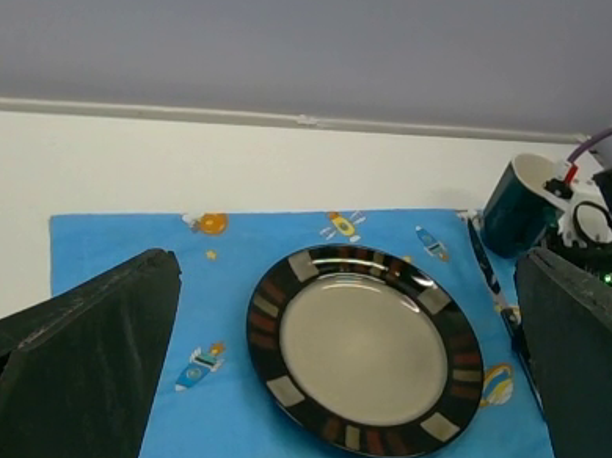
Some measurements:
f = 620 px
measured depth of point (148, 443) (mm):
462
nearest pick (point (115, 454), point (421, 185)):
point (115, 454)
point (54, 187) vs point (47, 454) depth delta (mm):
510
real distance point (148, 443) to point (421, 185) (mm):
453
sensor-to-point (57, 60) distance (mm):
669
distance point (309, 46) to point (47, 454) (mm):
690
